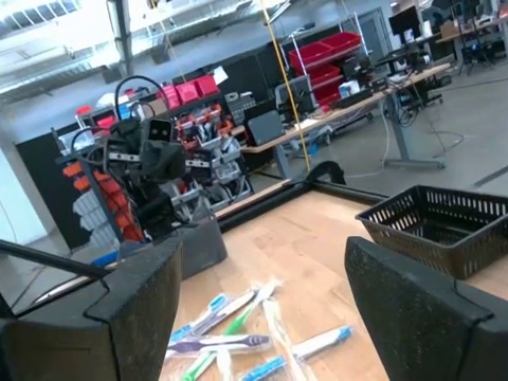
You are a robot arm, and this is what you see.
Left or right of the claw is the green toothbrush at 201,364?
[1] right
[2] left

2

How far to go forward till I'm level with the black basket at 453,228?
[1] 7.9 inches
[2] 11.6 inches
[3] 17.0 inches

2

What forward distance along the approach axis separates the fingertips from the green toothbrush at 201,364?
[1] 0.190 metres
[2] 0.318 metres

1

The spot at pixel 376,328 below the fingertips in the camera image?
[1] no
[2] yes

2

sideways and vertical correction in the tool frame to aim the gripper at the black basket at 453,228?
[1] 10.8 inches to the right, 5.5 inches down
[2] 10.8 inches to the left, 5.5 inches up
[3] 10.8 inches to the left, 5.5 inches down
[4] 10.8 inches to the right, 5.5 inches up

1

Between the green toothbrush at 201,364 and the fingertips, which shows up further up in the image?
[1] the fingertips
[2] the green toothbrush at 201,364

1

